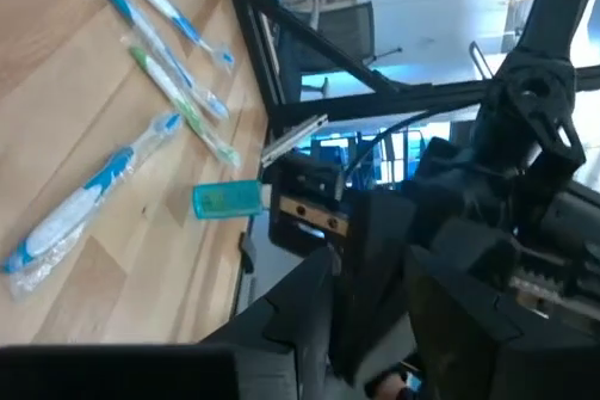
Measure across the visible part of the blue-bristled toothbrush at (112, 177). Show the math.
Real span ≈ 14.1 cm
Endpoints: (19, 271), (177, 113)
Span in pixels = √((177 - 19)² + (271 - 113)²) = 223 px
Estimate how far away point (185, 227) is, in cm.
35.9
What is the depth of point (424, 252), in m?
0.101
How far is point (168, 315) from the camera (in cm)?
31.7
